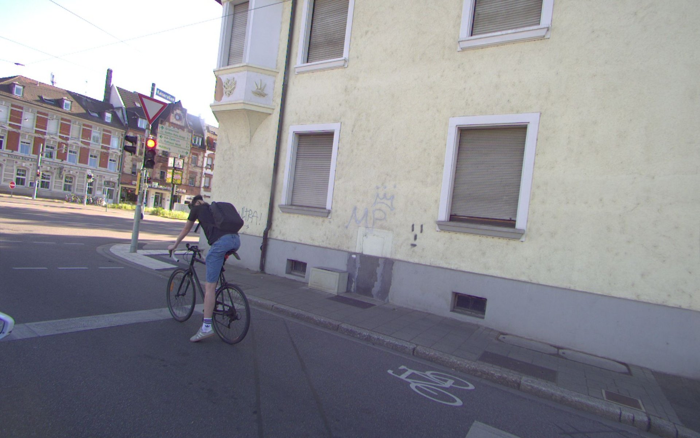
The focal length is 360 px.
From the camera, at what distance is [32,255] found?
799cm

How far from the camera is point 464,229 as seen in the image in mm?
6479

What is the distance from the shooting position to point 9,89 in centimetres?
4403

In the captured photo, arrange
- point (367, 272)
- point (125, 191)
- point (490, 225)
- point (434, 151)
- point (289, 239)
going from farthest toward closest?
point (125, 191), point (289, 239), point (367, 272), point (434, 151), point (490, 225)

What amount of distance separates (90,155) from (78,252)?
52.5m

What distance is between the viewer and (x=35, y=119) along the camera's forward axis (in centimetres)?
4555

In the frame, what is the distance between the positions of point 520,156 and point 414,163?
1902 millimetres

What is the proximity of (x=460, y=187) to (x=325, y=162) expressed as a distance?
128 inches

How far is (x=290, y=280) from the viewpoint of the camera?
8.38 meters

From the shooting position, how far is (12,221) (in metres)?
13.9

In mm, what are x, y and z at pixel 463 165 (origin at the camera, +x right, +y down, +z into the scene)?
(2121, -1147, 6810)

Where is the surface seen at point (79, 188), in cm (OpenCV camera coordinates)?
(-3794, -541, 5022)

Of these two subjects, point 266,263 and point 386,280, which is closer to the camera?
point 386,280

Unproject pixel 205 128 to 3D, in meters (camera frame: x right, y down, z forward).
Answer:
(-27.58, -18.19, 67.71)

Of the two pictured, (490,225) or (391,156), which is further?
(391,156)

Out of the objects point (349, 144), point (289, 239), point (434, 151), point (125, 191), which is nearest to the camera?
point (434, 151)

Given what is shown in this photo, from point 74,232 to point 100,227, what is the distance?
3315 mm

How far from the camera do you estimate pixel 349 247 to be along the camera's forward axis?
785 cm

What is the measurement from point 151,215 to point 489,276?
33257 mm

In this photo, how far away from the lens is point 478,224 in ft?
21.8

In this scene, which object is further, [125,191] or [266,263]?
[125,191]

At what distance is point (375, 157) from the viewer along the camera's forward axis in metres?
7.59

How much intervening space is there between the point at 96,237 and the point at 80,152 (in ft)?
158
